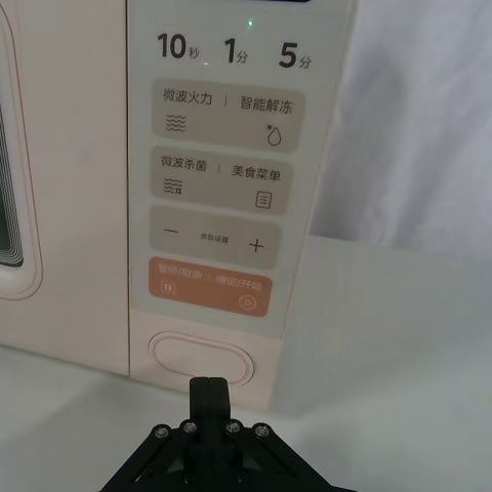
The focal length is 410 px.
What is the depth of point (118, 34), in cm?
15.0
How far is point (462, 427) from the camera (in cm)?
23.8
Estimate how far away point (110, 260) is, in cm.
20.0
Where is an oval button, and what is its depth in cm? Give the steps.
Location: (182, 354)
Endpoints: (148, 347), (254, 369)
Size in pixels = sqrt((254 - 148)^2 + (369 - 347)^2) = 108 px
Physical size: about 5.8 cm
Depth = focal length * physical size / size in pixels = 410 * 5.8 / 108 = 22.0 cm
